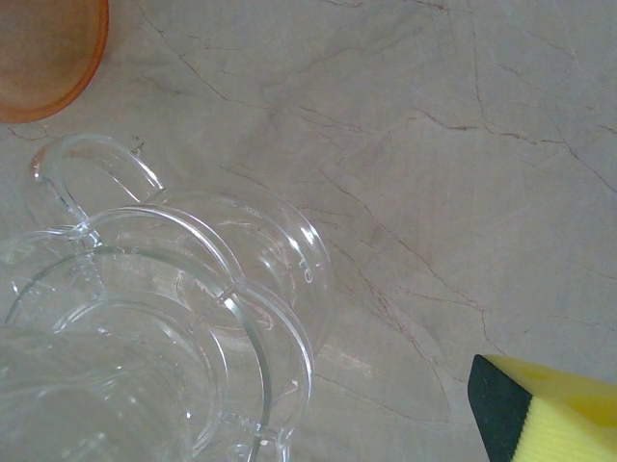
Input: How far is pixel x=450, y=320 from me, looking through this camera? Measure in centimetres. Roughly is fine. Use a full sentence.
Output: The depth of pixel x=450, y=320 is 19 centimetres.
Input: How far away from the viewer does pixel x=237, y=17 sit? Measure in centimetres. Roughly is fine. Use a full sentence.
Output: The camera sees pixel x=237, y=17 at a depth of 18 centimetres.
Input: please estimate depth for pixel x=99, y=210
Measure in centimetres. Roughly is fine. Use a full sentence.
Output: The distance between the lens and pixel x=99, y=210 is 20 centimetres.
